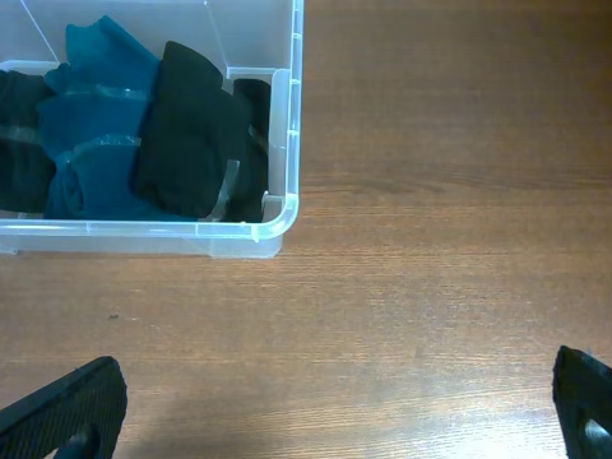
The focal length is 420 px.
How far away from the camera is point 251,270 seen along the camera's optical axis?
43.9 cm

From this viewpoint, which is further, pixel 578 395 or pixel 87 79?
pixel 87 79

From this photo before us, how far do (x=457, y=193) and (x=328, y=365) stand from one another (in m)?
0.241

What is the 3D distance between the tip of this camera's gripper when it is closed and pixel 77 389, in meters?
0.049

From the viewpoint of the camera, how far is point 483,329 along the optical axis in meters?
0.421

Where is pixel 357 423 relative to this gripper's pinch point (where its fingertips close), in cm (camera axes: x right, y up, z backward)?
(4.6, -15.0, -29.6)

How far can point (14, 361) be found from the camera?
0.406 metres

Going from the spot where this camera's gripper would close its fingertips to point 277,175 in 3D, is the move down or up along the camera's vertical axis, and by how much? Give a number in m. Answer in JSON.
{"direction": "up", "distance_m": 0.090}

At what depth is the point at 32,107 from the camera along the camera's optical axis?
1.433ft

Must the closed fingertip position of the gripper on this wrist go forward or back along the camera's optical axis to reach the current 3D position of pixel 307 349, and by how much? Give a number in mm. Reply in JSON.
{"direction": "forward", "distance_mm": 318}

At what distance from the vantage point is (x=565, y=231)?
0.457m

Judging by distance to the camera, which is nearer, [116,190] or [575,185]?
[116,190]

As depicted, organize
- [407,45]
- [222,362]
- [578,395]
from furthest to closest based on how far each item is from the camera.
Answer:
[407,45] → [222,362] → [578,395]

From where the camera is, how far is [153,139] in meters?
0.375

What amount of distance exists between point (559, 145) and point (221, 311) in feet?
1.453

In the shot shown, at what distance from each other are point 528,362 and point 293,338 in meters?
0.239

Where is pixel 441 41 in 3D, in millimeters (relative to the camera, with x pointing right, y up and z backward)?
(182, 252, -545)

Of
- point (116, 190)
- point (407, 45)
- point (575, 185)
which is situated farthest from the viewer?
point (407, 45)

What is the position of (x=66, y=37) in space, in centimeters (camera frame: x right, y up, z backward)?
(-25.4, 20.4, -44.4)

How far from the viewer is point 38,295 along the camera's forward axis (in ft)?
1.403

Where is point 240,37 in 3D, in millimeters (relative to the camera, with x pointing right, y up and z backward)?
(-74, 219, -472)

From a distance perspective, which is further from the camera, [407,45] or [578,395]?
[407,45]

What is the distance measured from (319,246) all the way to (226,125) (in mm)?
157

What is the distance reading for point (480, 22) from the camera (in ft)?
1.832

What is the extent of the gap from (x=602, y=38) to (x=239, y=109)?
518mm

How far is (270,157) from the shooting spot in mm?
423

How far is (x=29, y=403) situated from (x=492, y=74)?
589mm
